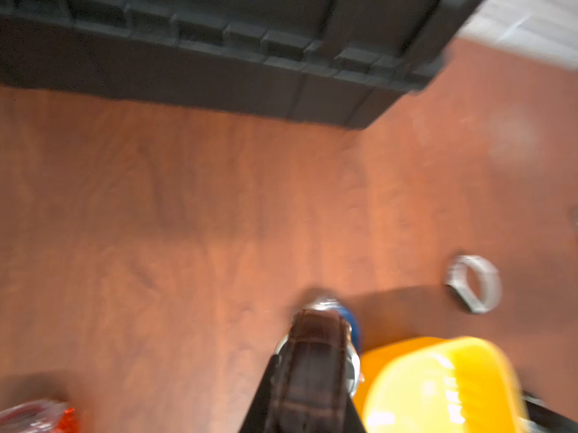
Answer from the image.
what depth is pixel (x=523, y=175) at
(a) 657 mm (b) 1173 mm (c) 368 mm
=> (c)
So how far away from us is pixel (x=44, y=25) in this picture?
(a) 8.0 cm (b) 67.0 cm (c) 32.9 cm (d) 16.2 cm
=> (d)
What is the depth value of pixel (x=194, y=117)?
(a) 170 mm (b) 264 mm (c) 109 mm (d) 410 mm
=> (b)
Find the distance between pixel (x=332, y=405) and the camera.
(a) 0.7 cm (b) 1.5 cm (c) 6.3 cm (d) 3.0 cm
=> (c)
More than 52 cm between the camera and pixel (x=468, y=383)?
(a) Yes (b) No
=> (b)
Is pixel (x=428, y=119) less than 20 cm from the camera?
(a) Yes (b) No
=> (b)
